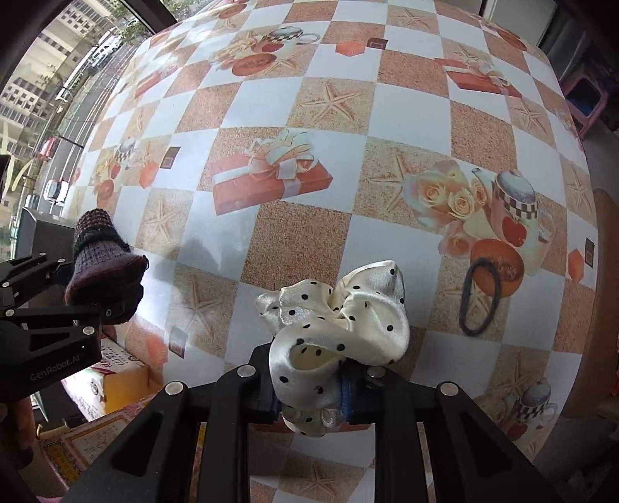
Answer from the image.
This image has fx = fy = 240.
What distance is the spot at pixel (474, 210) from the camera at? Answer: About 13.8 cm
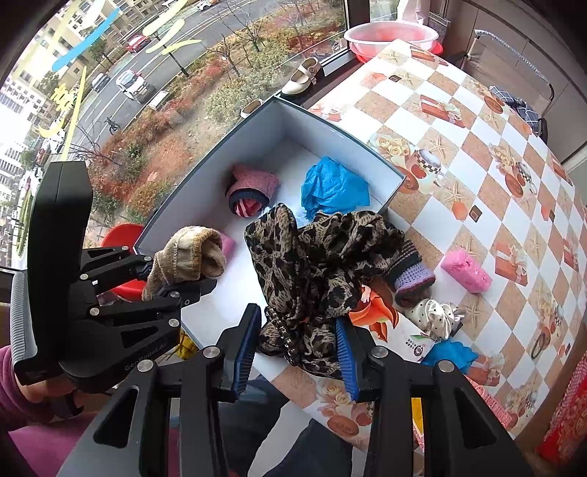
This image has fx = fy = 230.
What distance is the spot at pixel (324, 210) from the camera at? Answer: About 28.2 cm
